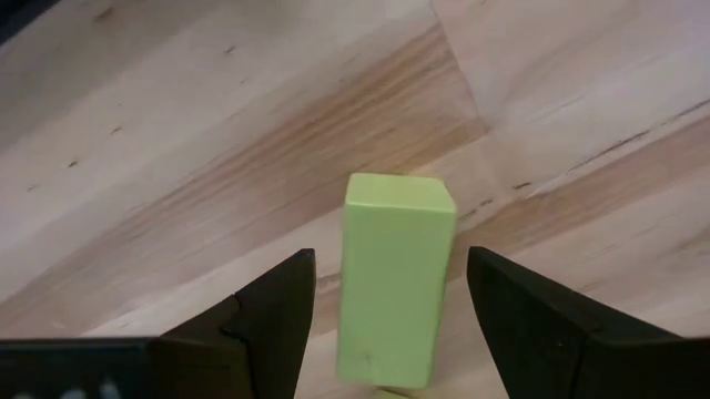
The depth of the surface at <648, 202> exceeds that of the upright green block at <396, 278> by 21 mm.
The distance from the upright green block at <396, 278> to the surface at <244, 328> is 49 mm.
The distance from the surface at <659, 110> to the surface at <648, 202> is 31 mm.
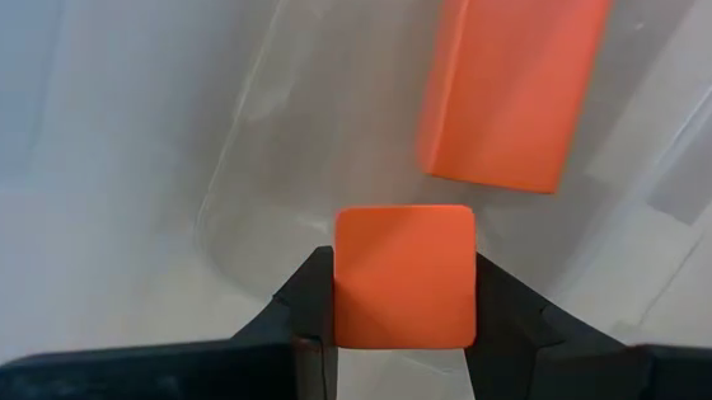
The depth of the surface at <663, 295> exceeds that of the surface at <265, 51> by 22 mm.
The distance from the red-orange cube at <404, 278> to the surface at <265, 51> is 76 mm.
The distance from the surface at <663, 295> to the surface at <218, 287> is 156 mm.
